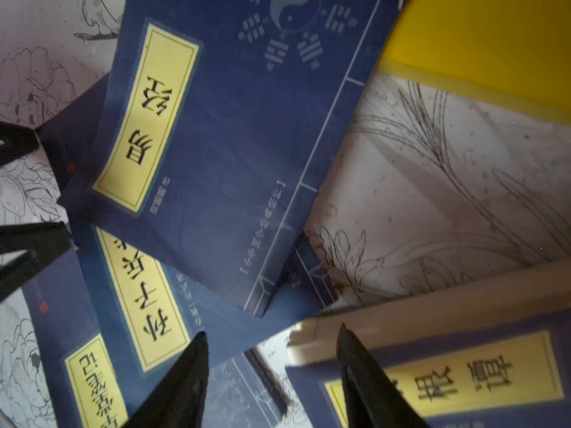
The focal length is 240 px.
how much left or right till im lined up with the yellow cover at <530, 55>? The TCP must translate sideways to align with the yellow cover at <530, 55>, by 11.0 cm to the right.
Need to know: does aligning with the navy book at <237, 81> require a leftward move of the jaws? yep
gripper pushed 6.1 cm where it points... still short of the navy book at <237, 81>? yep
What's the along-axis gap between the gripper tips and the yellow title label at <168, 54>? In the gripper's forward direction, the gap from the tips to the yellow title label at <168, 54> measures 9.2 cm.
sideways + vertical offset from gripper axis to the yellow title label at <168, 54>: Relative to where the gripper currently aims, the yellow title label at <168, 54> lies 5.9 cm to the left and 10.0 cm up.
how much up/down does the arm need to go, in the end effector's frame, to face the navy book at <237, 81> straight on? The up/down offset of the navy book at <237, 81> from the tool axis, in the end effector's frame, is 8.8 cm up.
